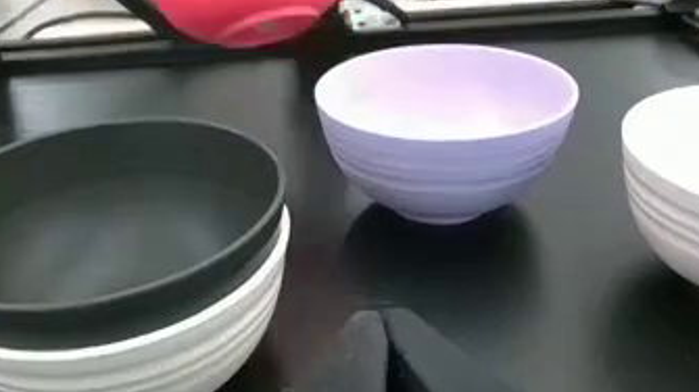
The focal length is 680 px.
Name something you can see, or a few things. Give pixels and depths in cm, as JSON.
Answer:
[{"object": "black bowl", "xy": [92, 219], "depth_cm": 32.2}]

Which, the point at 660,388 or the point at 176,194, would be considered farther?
the point at 176,194

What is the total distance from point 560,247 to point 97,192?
243mm

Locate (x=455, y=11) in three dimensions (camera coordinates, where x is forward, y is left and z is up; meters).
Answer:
(0.728, -0.111, 0.194)

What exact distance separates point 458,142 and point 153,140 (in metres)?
0.148

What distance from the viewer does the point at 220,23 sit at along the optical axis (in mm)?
398

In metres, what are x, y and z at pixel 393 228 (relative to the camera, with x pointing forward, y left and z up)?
(0.394, -0.025, -0.019)

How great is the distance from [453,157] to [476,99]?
12.6 cm

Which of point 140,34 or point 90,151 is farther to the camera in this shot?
point 140,34

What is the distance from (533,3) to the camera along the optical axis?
2.426ft

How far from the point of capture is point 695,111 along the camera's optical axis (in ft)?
1.217

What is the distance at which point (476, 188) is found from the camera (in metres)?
0.354

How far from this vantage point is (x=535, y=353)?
0.989 ft

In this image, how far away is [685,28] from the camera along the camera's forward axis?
0.671 metres

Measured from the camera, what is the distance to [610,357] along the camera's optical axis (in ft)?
0.975

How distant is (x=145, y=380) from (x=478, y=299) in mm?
171

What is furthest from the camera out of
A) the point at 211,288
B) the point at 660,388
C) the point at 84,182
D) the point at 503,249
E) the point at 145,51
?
the point at 145,51

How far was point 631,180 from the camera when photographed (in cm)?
32.3
